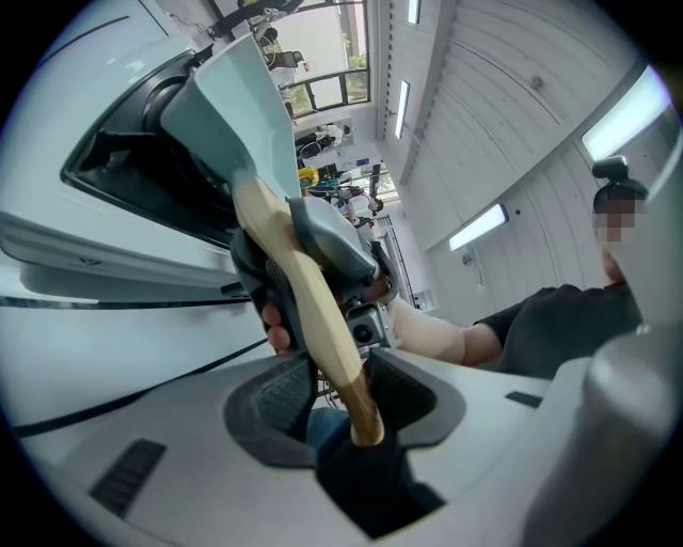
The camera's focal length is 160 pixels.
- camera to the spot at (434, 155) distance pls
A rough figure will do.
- 225cm
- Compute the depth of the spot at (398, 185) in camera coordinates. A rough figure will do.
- 376cm
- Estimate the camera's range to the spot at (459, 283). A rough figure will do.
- 277cm
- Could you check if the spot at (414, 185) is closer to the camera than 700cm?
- yes
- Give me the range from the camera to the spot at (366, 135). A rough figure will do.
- 357cm
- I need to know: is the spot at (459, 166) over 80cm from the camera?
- yes
